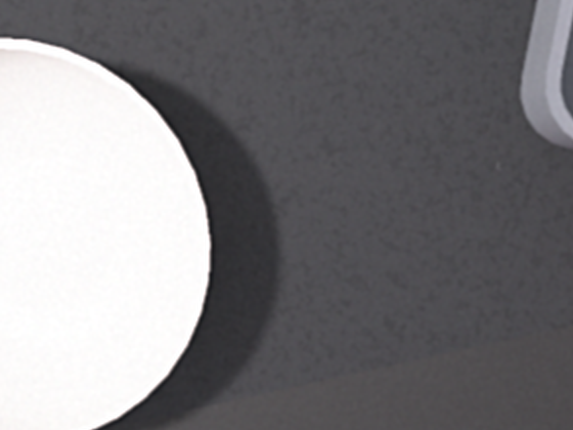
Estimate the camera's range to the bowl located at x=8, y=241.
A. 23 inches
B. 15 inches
B. 15 inches
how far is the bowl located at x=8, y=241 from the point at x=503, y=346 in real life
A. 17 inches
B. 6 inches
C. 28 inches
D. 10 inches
D. 10 inches
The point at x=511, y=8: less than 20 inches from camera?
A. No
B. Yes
B. Yes
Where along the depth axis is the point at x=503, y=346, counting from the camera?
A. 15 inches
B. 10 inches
A. 15 inches
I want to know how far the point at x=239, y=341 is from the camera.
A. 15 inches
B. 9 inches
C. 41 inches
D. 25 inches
A. 15 inches
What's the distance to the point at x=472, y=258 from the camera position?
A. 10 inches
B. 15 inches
B. 15 inches
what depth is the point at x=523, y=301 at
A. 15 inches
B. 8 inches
A. 15 inches
